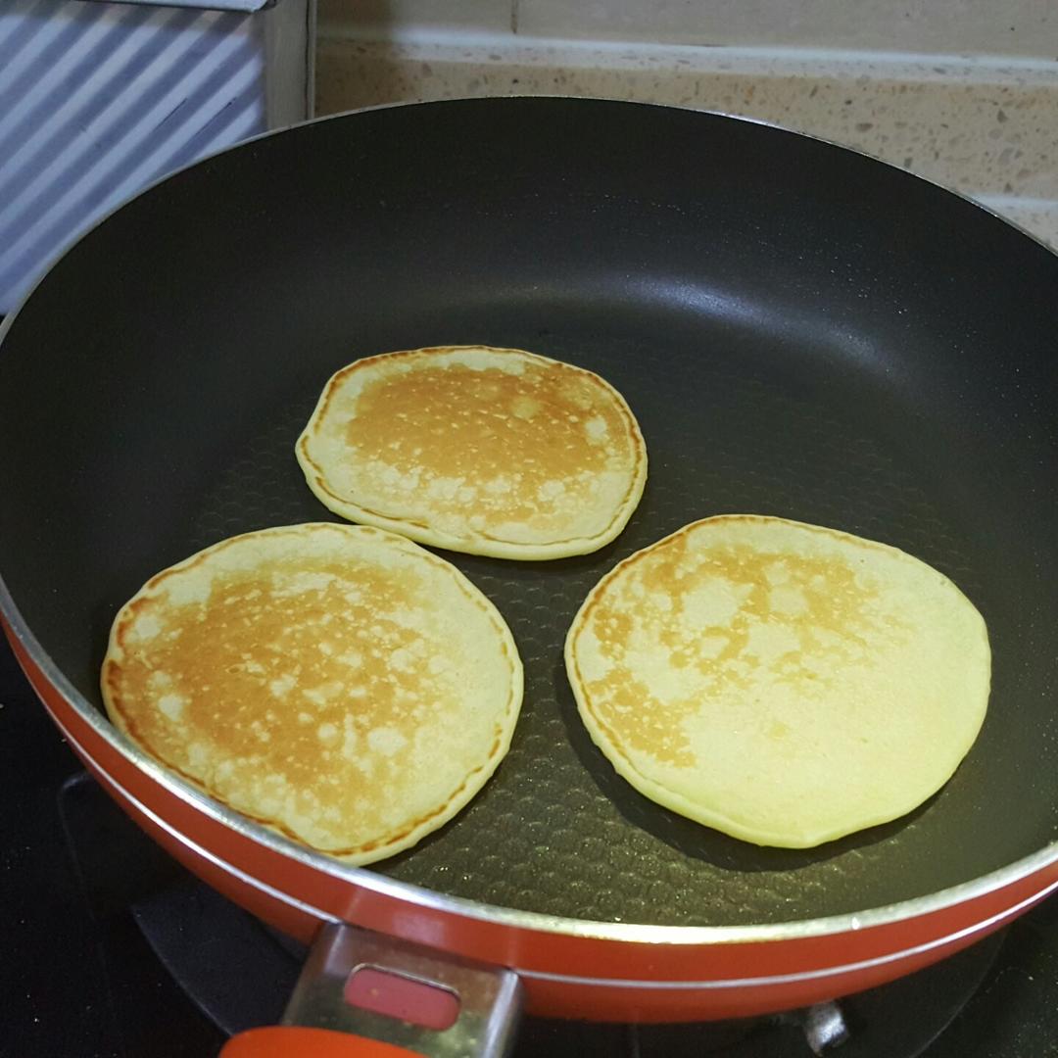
| the spot at (315, 399) z distance from camera | 50.3cm |
| Distance (the spot at (335, 840), the pale pancake located at (320, 683)) | 4.3cm |
| distance from camera to the pale pancake located at (320, 683) | 41.9cm |
| the spot at (260, 395) depth from viewpoint | 49.9cm |
